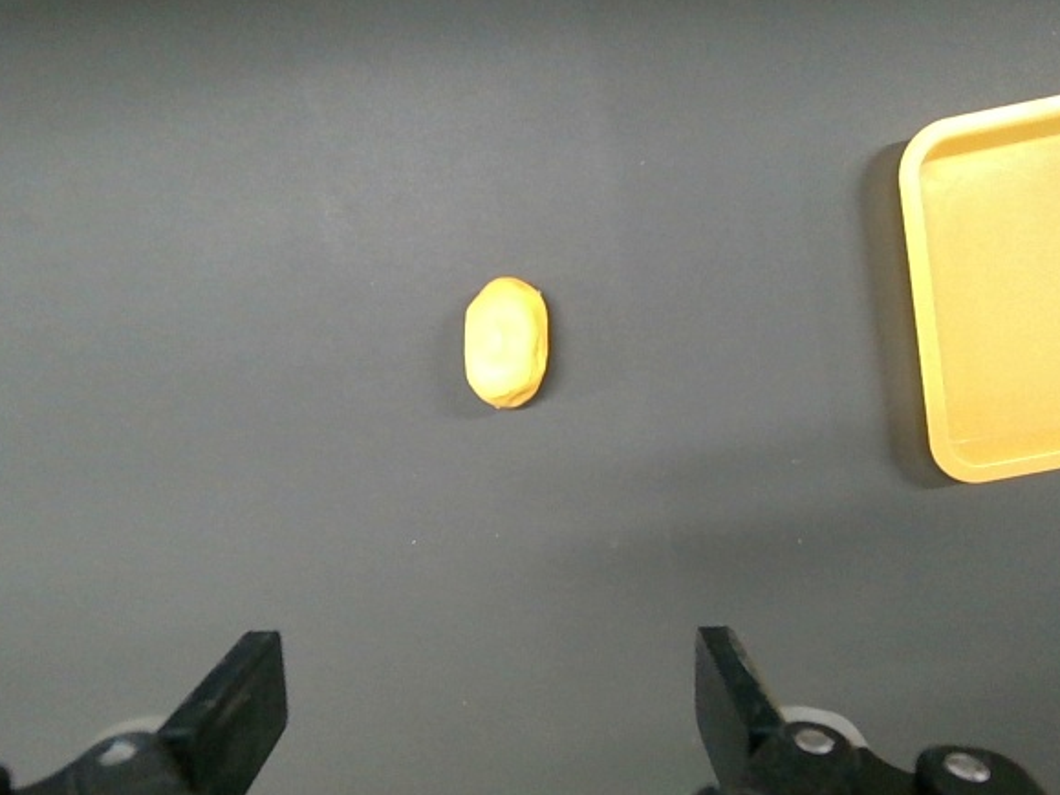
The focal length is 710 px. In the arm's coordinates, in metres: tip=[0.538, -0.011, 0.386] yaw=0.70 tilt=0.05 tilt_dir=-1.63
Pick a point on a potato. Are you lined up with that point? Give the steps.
Potato: at (508, 341)
Where the gripper would land: (539, 425)
Error right in the image ≈ -0.019 m
Error up in the image ≈ 0.067 m
Image right, in the arm's axes = (cos(yaw), sin(yaw)) = (cos(0.70), sin(0.70)) = (0.765, 0.644)
Image up, in the arm's axes = (-sin(yaw), cos(yaw)) = (-0.644, 0.765)
Move = error right × image right + error up × image up = -0.019 × (0.765, 0.644) + 0.067 × (-0.644, 0.765) = (-0.058, 0.039) m
New position = tip + move = (0.538, -0.011) + (-0.058, 0.039) = (0.480, 0.028) m
Distance to move = √((-0.058)² + 0.039²) = 0.070 m
Lined up (within 0.02 m)? 0.070 ≥ 0.02, so no
